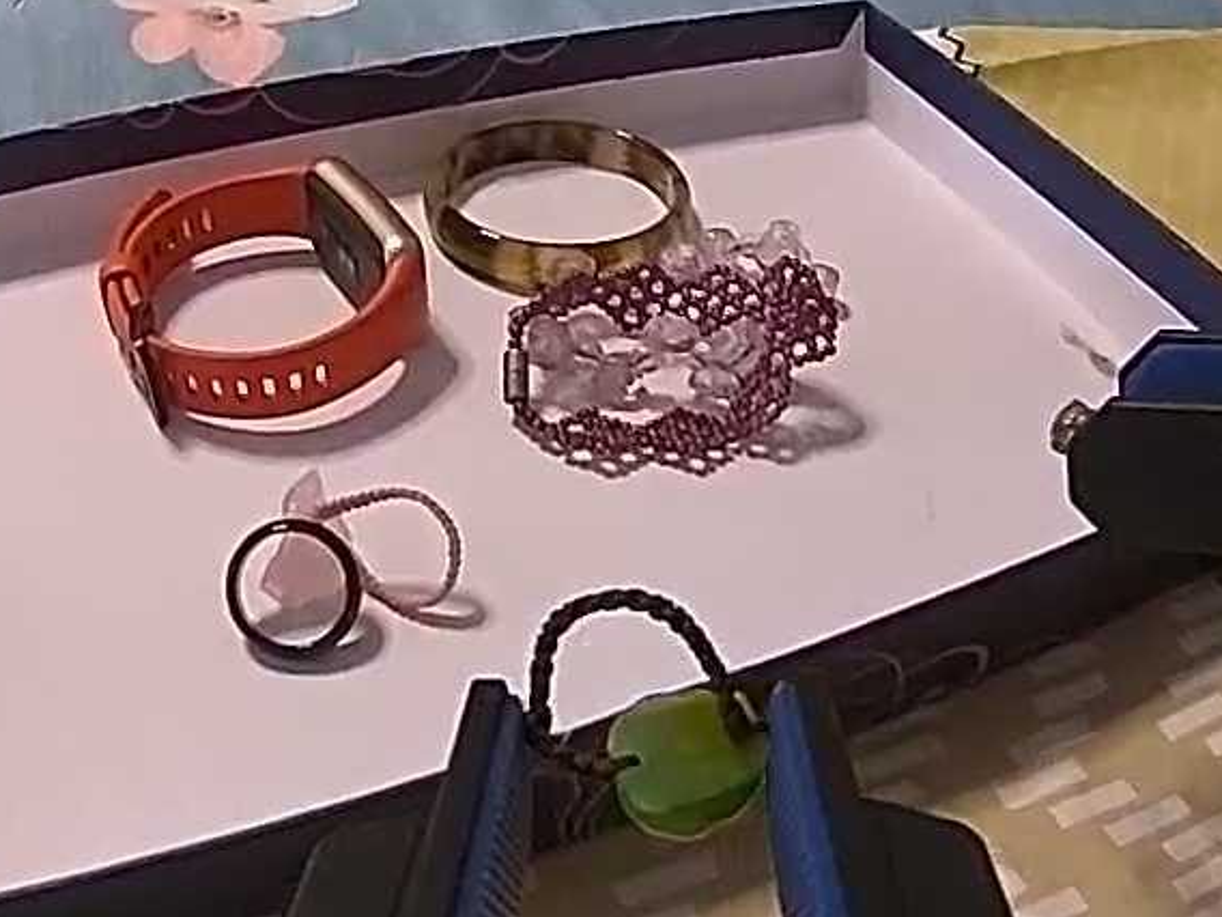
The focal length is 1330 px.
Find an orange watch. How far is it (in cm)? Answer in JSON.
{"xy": [368, 250], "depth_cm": 26.1}
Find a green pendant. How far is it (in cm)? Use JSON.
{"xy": [691, 756], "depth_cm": 12.5}
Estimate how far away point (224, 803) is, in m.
0.185
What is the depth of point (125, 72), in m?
0.469
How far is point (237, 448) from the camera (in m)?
0.243
